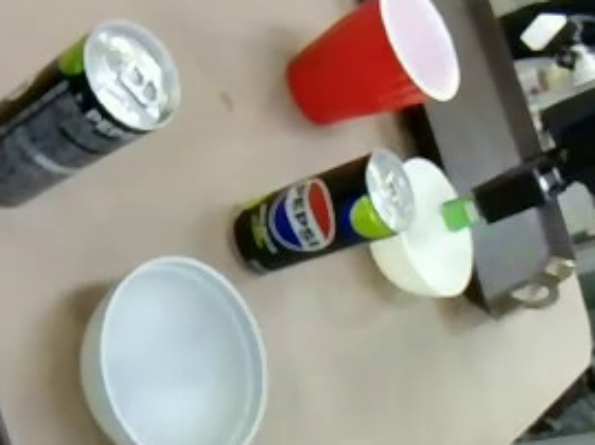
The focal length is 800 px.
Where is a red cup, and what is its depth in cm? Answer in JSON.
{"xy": [386, 60], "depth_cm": 53.2}
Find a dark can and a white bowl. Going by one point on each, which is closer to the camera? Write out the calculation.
Dark can: pixel (111, 89), depth ≈ 32.7 cm
White bowl: pixel (175, 353), depth ≈ 47.1 cm
Compare the depths: 32.7 < 47.1
Closer to the camera: dark can
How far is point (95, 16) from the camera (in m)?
0.497
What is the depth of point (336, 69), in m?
0.569
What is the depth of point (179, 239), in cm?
51.4
